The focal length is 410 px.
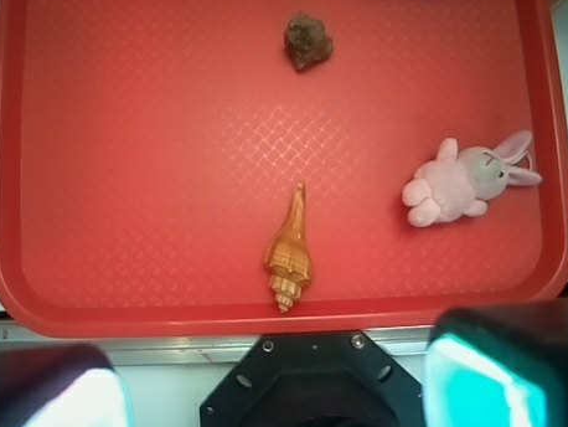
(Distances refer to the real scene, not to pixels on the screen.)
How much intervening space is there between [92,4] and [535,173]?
355mm

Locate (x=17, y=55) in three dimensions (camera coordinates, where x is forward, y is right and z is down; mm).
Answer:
(298, -201, -120)

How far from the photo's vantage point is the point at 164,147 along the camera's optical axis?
297 millimetres

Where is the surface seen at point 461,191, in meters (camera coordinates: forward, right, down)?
(0.269, 0.118, -0.015)

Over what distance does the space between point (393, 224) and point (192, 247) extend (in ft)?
0.473

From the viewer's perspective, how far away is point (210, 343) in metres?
0.288

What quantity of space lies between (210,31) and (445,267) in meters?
0.245

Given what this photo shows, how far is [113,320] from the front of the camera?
0.894 feet

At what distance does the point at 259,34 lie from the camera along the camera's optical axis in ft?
1.002

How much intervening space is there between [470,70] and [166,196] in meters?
0.244

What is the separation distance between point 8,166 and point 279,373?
0.789ft

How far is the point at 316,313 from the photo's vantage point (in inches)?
10.71

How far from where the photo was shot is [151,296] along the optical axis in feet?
0.940

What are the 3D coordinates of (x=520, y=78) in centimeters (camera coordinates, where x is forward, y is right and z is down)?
(30.3, 17.9, -10.2)

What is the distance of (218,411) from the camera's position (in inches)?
10.29

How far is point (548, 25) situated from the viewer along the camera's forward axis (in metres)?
0.290

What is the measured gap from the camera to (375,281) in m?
0.289

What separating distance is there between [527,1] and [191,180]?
0.938 feet
